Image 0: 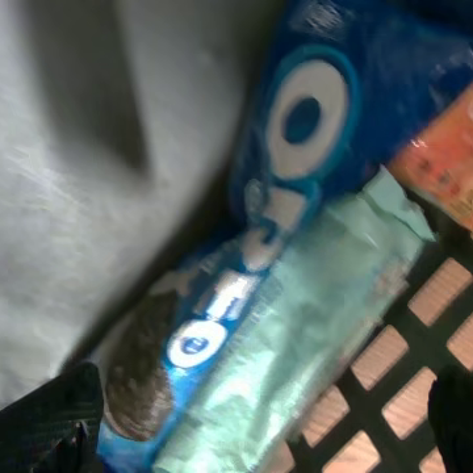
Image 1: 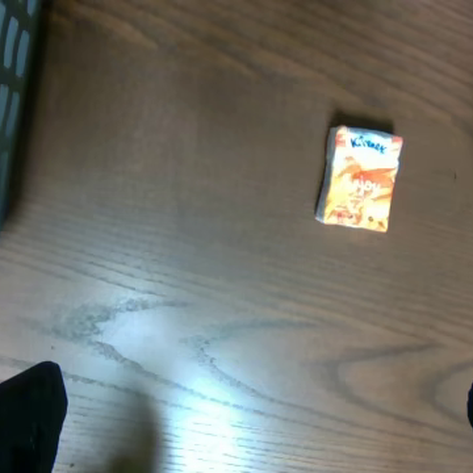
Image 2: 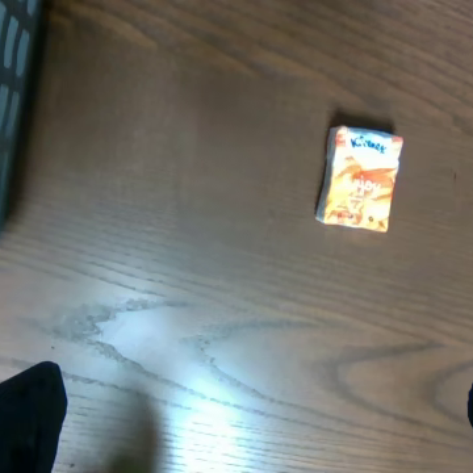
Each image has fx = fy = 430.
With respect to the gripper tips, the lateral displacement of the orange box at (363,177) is 7.2cm to the right.
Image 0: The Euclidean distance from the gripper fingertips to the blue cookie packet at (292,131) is 6.3cm.
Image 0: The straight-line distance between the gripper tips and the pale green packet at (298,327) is 3.2cm.
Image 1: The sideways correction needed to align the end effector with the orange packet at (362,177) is 7.1cm to the right.
